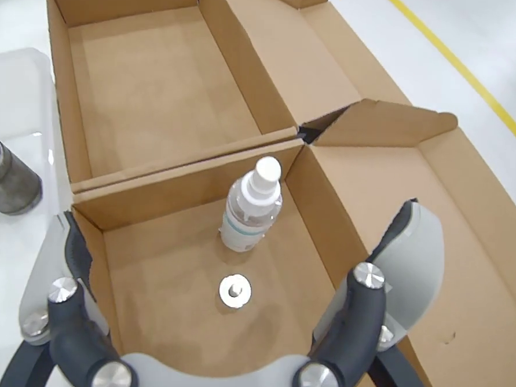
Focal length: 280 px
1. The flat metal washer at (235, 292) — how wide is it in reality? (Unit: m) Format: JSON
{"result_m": 0.032}
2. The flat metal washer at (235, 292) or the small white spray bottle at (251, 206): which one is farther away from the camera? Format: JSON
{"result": "flat metal washer"}
